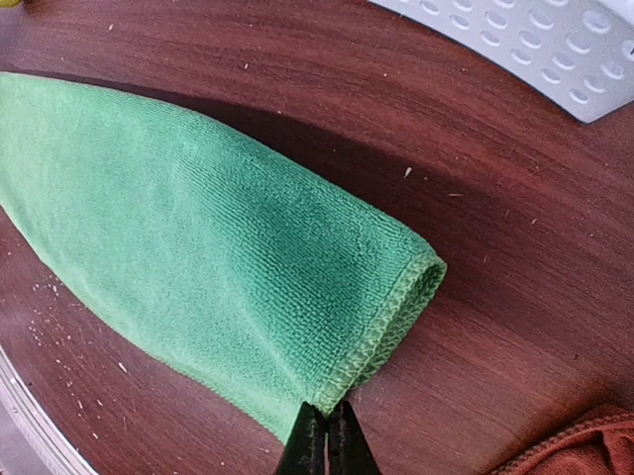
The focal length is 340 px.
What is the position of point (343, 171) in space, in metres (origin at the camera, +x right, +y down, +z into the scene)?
(0.010, -0.030, 0.156)

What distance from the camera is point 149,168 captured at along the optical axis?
0.560ft

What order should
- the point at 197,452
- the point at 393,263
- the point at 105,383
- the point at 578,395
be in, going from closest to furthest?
the point at 393,263
the point at 578,395
the point at 197,452
the point at 105,383

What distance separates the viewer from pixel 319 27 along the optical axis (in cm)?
15.7

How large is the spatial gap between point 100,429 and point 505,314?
0.333m

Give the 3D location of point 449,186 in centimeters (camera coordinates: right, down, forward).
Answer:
(5.7, -2.2, 14.3)

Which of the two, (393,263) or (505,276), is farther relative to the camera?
(505,276)

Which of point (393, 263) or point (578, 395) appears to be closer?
point (393, 263)

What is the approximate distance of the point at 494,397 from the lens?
0.138 m

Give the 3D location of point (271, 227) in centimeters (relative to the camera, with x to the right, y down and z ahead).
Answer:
(-1.8, -0.3, 12.3)

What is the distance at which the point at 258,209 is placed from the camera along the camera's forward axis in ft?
0.424

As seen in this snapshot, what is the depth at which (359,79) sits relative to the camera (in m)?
0.152

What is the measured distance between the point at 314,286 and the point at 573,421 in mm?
159

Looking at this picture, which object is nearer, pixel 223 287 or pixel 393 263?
pixel 393 263

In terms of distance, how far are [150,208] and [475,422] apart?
0.208 metres

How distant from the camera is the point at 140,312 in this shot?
0.571 feet

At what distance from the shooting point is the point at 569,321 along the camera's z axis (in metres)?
0.128

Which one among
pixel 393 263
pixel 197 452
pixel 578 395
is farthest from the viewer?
pixel 197 452

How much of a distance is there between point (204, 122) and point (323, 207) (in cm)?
8.6

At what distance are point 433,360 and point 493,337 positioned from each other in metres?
0.031

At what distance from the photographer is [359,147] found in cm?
15.4

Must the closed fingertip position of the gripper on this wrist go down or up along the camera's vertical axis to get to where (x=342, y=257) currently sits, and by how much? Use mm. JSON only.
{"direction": "up", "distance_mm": 47}

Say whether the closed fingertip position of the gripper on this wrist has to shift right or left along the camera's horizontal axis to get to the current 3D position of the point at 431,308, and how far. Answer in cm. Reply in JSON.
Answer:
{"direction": "right", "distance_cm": 4.9}

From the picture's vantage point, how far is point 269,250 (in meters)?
0.118

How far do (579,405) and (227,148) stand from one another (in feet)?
0.725

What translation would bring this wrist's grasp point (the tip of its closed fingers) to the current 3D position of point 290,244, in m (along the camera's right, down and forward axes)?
(-0.013, -0.051, 0.025)

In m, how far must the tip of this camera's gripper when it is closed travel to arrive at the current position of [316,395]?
0.011
